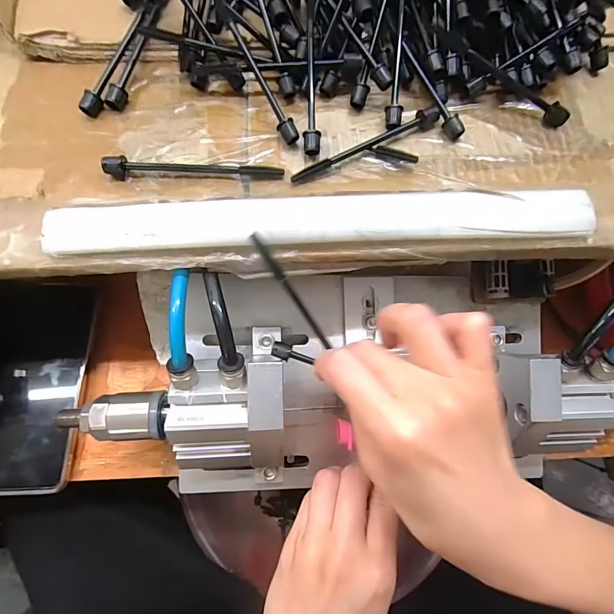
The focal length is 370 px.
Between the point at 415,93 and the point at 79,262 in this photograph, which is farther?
the point at 415,93

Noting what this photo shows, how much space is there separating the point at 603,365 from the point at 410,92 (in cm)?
21.1

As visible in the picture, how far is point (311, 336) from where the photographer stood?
27.9 centimetres

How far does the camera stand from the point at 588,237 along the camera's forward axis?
208mm

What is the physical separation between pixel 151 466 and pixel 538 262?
330mm

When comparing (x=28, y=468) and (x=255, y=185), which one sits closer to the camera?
(x=255, y=185)

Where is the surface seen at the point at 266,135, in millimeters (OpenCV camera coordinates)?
(-25, -104, 231)

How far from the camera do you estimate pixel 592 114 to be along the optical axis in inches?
9.46

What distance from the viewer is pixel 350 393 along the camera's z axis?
0.161m

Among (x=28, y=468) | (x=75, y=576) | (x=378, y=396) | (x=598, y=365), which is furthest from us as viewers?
(x=75, y=576)

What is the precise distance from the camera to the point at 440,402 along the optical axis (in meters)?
0.151

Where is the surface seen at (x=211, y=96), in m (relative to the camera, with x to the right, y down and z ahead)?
(-0.060, -0.133, 0.241)

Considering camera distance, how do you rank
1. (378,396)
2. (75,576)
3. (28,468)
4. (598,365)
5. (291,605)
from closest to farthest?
(378,396)
(291,605)
(598,365)
(28,468)
(75,576)

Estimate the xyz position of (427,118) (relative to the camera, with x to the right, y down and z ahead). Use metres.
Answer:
(0.072, -0.113, 0.227)

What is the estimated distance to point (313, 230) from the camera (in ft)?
0.647

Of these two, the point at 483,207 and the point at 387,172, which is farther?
the point at 387,172

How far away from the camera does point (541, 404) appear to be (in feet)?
0.721

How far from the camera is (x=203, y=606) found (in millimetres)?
382

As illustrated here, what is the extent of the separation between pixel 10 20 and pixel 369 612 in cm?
39.5

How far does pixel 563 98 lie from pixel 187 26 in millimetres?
241

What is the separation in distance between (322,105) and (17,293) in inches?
12.77

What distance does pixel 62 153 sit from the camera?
0.732ft

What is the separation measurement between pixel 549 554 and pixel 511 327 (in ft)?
0.538
